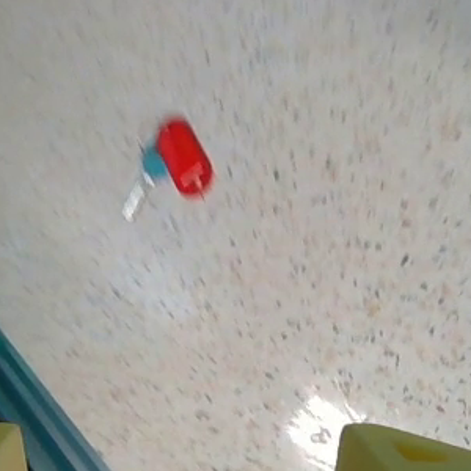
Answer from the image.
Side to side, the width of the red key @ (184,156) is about 22 millimetres.
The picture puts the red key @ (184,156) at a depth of 325 millimetres.
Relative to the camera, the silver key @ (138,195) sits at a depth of 353 millimetres.
